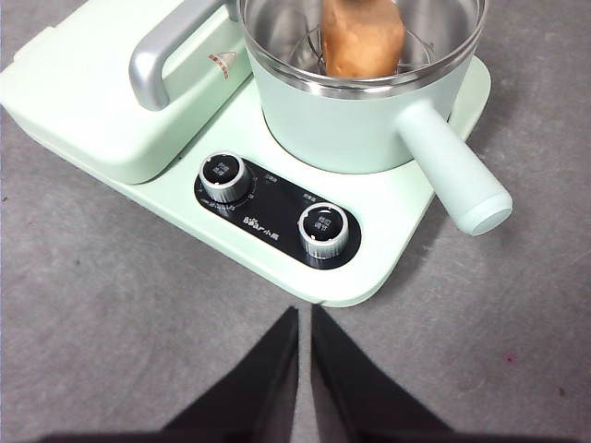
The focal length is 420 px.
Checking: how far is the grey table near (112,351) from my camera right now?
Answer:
0.318 m.
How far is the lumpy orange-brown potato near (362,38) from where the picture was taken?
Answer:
0.267 m.
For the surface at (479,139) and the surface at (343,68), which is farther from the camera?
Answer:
The surface at (479,139).
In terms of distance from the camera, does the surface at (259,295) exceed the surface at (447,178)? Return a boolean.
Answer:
True
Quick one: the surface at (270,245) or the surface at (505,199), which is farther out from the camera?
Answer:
The surface at (270,245).
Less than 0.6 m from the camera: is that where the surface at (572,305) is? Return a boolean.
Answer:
True
